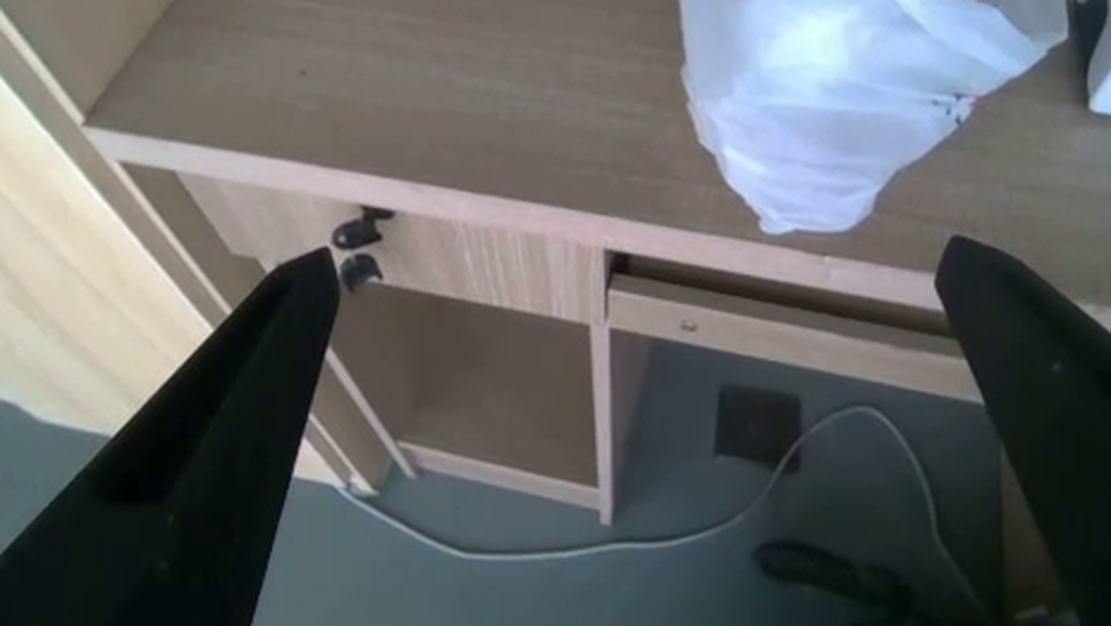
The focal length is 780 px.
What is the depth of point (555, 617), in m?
0.900
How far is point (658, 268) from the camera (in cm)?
47.8
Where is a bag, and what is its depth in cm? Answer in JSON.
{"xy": [846, 37], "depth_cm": 27.8}
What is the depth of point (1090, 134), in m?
0.396
